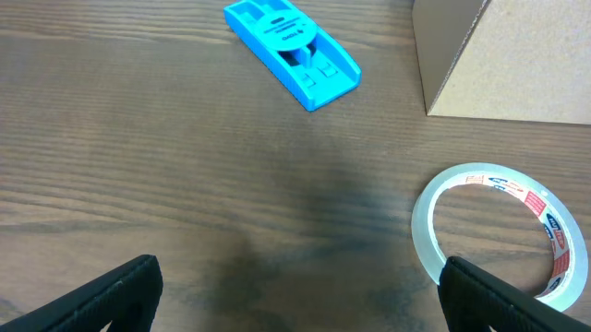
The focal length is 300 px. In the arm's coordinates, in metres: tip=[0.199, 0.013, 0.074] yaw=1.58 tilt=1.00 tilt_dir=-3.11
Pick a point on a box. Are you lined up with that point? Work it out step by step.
Box: at (517, 65)
Spot straight below the gripper: (299, 304)
Offset right in the image ~ 0.133 m
Offset up in the image ~ 0.127 m
Image right, in the arm's axes = (cos(yaw), sin(yaw)) = (cos(1.58), sin(1.58)) = (-0.009, 1.000)
Image up, in the arm's axes = (-sin(yaw), cos(yaw)) = (-1.000, -0.009)
Move = offset right * image right + offset up * image up = 0.133 * (-0.009, 1.000) + 0.127 * (-1.000, -0.009) = (-0.128, 0.132) m
Target = tip + move = (0.199, 0.013) + (-0.128, 0.132) = (0.071, 0.145) m
Distance to move = sqrt((-0.128)**2 + 0.132**2) = 0.184 m
Lined up (within 0.02 m)? 0.184 >= 0.02, so no
